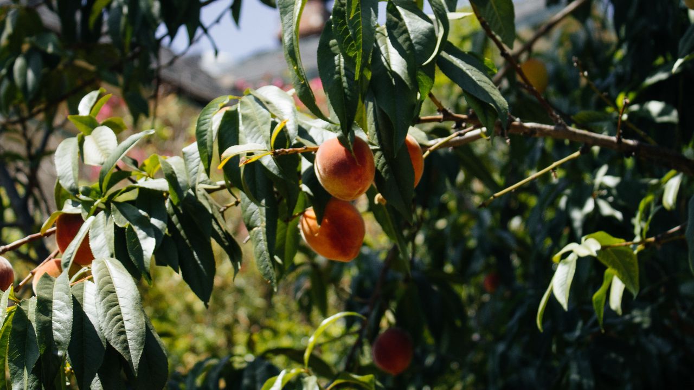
the green leaf located at <394, 82> grasp width (millimeters) ... 40
the ripe peach located at <334, 231> grasp width (millimeters) ... 68
the green leaf located at <394, 82> depth (millimeters) ... 844
the green leaf located at <394, 82> → the ripe peach located at <334, 231> length (millimeters) ... 208
